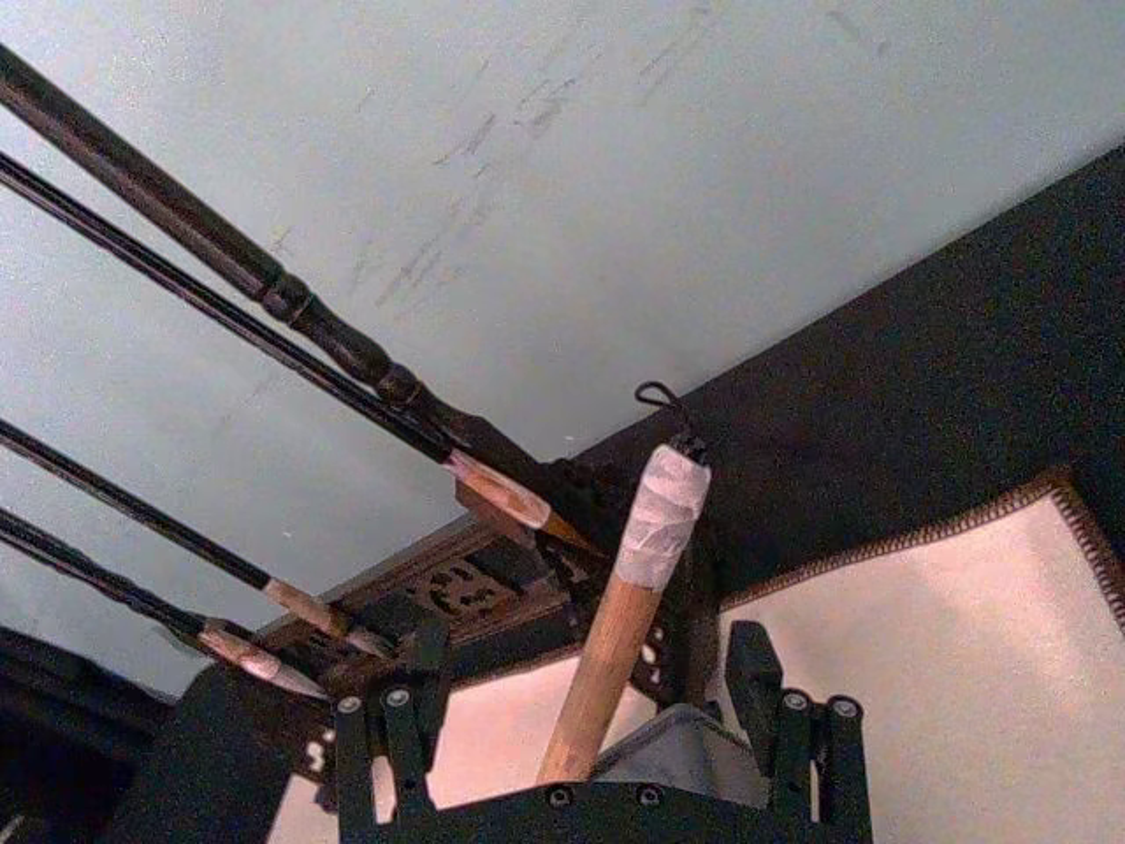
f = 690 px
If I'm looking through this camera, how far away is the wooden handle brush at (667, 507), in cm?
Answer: The wooden handle brush at (667, 507) appears at a camera distance of 15.2cm.
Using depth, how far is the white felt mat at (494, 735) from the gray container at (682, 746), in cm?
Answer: The distance from the white felt mat at (494, 735) to the gray container at (682, 746) is 17.1cm.
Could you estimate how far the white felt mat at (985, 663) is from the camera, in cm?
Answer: The z-distance from the camera to the white felt mat at (985, 663) is 19.5cm.
